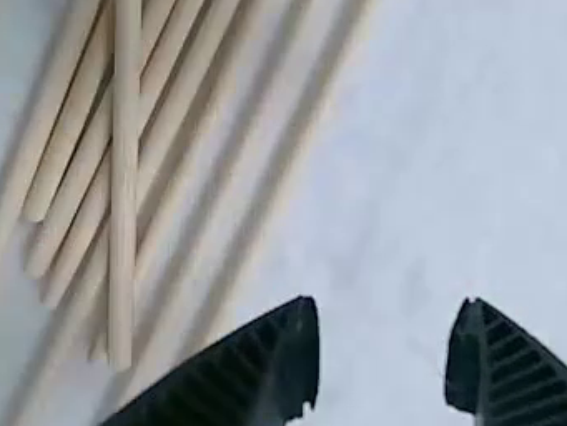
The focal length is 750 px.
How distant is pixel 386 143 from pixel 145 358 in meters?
0.085

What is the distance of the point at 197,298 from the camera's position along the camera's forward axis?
0.658ft

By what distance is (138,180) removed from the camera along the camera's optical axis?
0.626 ft

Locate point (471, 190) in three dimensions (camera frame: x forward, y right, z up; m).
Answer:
(0.203, 0.051, 0.006)

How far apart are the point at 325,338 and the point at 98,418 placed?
6.3 cm

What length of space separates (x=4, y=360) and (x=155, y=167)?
0.063m

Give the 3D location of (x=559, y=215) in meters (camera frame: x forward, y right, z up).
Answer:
(0.208, 0.078, -0.001)

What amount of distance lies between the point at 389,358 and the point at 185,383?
0.377 ft

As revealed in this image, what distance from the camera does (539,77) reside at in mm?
196

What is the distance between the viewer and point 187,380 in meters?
0.109

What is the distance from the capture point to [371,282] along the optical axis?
206 millimetres

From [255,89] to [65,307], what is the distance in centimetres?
7.4

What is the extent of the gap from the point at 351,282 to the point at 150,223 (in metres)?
0.056

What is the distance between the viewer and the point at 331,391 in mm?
213

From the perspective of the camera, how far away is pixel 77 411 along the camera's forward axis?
0.674ft

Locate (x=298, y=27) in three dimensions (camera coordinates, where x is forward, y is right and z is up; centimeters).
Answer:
(18.5, 0.4, 4.6)

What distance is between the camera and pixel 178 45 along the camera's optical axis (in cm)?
18.2

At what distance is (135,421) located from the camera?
101 millimetres
